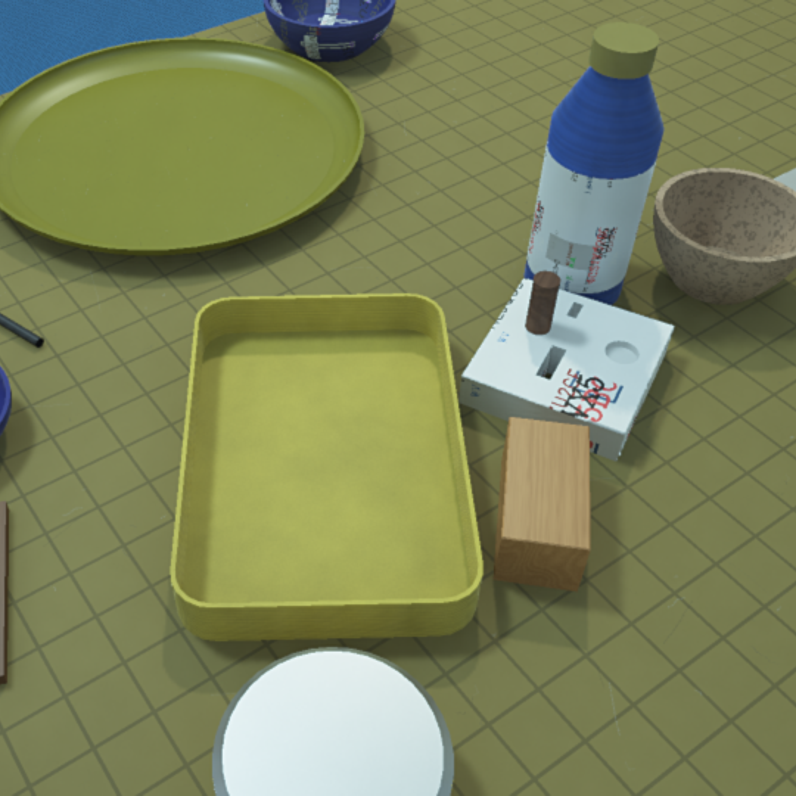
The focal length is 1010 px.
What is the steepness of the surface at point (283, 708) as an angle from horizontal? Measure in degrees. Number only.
0
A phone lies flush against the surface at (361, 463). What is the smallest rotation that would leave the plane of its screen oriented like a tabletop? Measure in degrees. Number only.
0
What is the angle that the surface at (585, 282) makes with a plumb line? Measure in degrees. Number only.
0
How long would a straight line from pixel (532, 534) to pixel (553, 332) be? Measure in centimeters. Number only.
14.0
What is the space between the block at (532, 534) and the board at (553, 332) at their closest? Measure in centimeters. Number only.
1.4
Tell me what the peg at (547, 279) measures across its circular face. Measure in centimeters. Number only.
1.3
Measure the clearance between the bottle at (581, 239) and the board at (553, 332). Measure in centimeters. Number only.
0.5
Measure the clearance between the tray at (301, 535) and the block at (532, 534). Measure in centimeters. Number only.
0.8
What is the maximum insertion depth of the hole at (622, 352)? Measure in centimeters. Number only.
0.4
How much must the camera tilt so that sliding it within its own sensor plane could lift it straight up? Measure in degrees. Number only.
46
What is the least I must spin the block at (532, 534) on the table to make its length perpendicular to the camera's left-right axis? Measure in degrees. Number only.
4
